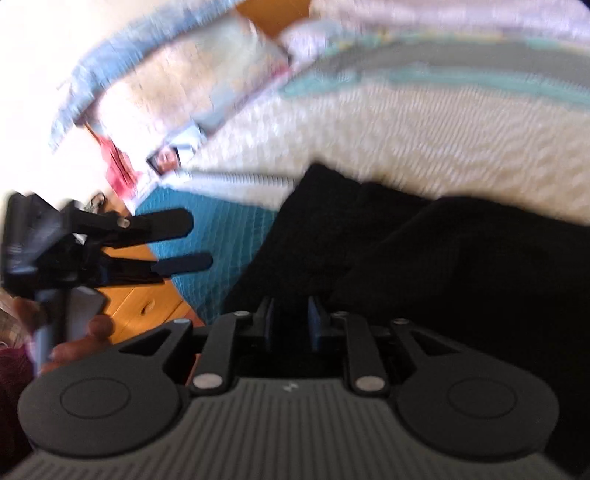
3D distance between the spot at pixel (288,432) and the spot at pixel (511,145): 28.8 cm.
the spot at pixel (187,128) camera depth: 64.4 cm.
lens-to-spot at pixel (511,145) distance: 18.9 cm.
